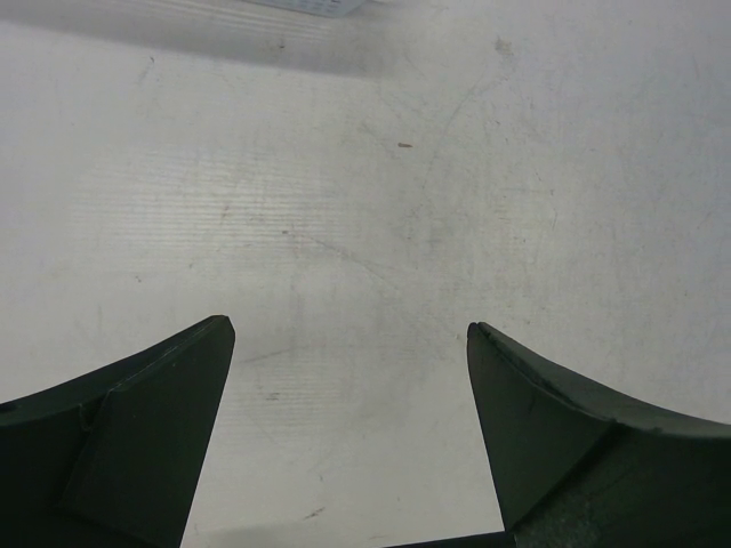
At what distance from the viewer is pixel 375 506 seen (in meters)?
0.38

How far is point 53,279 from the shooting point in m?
0.32

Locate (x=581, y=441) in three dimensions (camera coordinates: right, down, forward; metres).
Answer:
(0.035, 0.026, 0.070)

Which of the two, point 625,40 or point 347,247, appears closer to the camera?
point 347,247

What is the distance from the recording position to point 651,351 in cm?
44.4

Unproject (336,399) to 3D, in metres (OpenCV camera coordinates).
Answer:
(-0.022, 0.098, 0.368)

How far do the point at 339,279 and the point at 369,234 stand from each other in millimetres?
44

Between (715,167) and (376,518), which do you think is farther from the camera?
(715,167)

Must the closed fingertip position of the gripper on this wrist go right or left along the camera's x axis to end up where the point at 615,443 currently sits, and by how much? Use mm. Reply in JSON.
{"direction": "right", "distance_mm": 40}

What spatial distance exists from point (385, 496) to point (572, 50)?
435 mm

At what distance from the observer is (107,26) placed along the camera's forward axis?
0.32m

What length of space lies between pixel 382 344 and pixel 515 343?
26.3cm

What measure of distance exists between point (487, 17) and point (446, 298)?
24.9 centimetres

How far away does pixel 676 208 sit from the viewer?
0.45m

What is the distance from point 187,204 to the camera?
335mm

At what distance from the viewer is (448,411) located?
0.39m

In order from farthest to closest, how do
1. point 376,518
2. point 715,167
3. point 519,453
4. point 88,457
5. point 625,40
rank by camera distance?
point 715,167 → point 625,40 → point 376,518 → point 519,453 → point 88,457

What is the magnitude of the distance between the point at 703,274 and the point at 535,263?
0.20 metres

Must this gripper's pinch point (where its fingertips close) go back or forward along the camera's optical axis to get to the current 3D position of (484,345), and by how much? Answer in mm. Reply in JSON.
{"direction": "back", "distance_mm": 21}

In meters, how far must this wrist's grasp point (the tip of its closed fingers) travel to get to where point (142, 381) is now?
0.07

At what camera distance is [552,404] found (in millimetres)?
82

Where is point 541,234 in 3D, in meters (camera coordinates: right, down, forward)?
(0.163, -0.041, 0.410)

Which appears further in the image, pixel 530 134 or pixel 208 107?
pixel 530 134

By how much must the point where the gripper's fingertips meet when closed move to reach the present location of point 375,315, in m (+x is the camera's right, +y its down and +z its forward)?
(0.015, 0.013, 0.224)

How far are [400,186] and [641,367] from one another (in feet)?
0.99

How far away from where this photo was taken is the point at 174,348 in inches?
4.40

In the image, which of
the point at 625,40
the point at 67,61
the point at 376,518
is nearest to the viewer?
the point at 67,61
